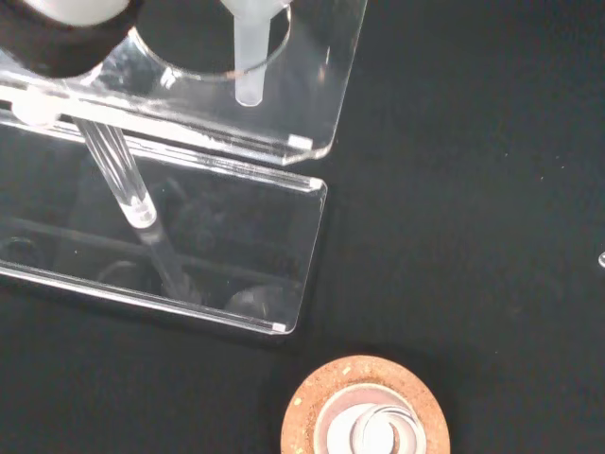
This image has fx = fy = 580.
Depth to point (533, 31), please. 41 centimetres.
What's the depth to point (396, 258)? 34 centimetres.
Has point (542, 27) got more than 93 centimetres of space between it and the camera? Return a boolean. False
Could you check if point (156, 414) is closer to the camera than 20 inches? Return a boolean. True
